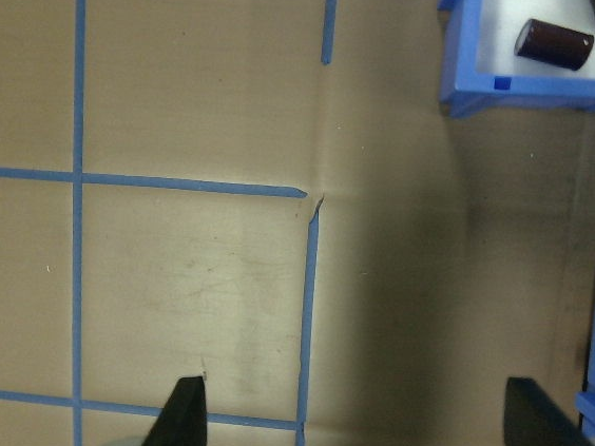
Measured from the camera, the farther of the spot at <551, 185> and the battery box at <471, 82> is the spot at <551, 185>.
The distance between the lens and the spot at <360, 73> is 448 mm.
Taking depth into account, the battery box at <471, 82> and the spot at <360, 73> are 121 mm apart.
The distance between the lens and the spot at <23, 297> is 511 mm.
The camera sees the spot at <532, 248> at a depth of 447 mm.
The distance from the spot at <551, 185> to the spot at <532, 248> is 60 mm.
